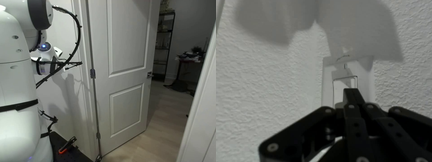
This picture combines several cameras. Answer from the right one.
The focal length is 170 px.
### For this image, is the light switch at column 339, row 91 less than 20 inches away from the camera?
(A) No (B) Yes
(B) Yes

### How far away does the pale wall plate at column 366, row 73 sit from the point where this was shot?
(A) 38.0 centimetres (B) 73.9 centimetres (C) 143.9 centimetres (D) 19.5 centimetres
(D) 19.5 centimetres

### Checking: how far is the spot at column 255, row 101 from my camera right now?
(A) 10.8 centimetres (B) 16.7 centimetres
(B) 16.7 centimetres

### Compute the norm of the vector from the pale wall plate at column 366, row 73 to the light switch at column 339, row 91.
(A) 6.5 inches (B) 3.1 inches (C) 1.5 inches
(C) 1.5 inches

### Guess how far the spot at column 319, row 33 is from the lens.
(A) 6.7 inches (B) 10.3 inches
(B) 10.3 inches

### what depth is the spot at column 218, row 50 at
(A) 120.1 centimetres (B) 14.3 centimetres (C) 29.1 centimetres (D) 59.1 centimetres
(B) 14.3 centimetres

